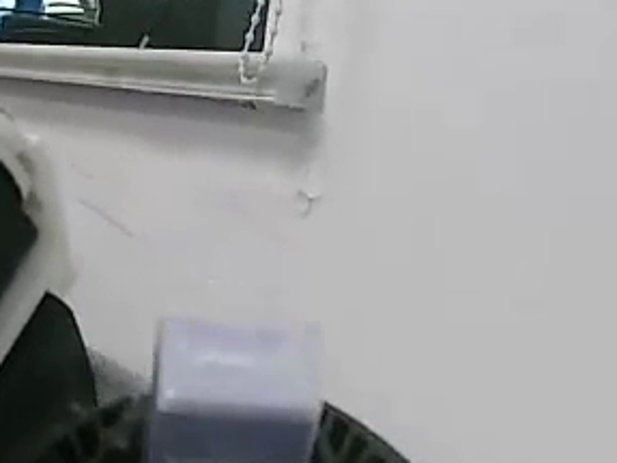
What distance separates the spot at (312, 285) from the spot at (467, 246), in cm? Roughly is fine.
12 centimeters.
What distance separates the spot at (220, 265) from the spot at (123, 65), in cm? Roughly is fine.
17 centimeters.
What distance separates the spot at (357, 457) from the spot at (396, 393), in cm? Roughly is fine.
47 centimeters.
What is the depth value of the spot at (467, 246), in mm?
549 millimeters.
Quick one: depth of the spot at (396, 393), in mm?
581 millimeters.
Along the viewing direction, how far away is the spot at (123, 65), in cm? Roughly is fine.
71 centimeters.
